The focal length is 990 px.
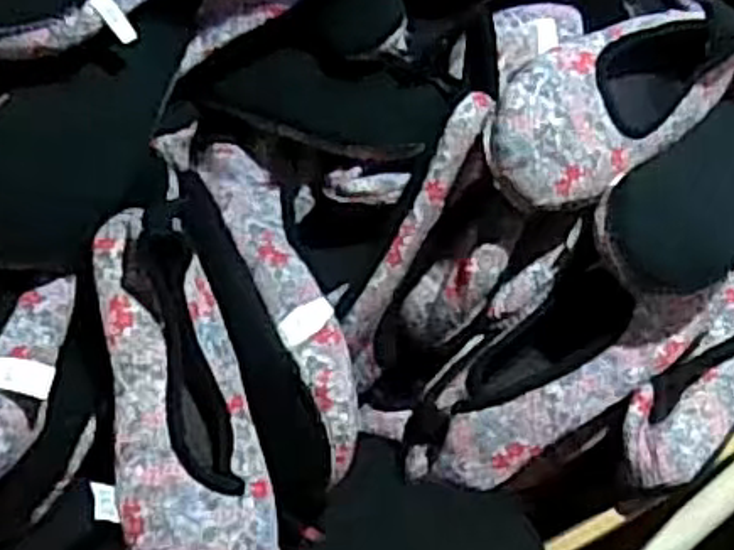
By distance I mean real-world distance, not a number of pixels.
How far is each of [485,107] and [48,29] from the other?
10.90 inches

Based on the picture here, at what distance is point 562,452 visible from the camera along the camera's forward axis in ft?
2.193

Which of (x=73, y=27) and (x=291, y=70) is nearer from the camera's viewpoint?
(x=73, y=27)

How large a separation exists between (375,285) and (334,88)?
19.5 centimetres

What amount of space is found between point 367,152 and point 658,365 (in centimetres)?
26.9

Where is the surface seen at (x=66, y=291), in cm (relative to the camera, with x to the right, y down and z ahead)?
(-18.6, 1.1, 67.1)

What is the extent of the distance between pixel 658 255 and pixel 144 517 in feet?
1.110

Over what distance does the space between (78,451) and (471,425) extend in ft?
0.776

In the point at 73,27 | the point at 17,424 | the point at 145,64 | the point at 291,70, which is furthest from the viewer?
the point at 145,64

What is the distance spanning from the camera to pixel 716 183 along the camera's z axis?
678mm

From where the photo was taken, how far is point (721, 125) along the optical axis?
2.453ft

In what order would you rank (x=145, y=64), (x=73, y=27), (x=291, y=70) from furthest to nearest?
(x=145, y=64) → (x=291, y=70) → (x=73, y=27)

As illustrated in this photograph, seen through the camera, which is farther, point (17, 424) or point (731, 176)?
point (731, 176)

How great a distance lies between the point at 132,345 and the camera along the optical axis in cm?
61.2

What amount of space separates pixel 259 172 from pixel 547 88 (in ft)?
0.863

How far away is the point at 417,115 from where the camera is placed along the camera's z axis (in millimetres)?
759

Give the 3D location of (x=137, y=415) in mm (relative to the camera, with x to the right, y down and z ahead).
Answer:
(-128, 81, 595)

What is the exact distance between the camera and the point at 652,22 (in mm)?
681

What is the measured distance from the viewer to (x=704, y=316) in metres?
0.638

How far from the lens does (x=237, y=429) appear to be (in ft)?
2.079

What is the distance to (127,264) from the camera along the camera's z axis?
63.5cm

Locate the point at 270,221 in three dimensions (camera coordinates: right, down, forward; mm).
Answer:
(-63, -37, 710)

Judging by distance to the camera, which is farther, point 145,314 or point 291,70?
point 291,70
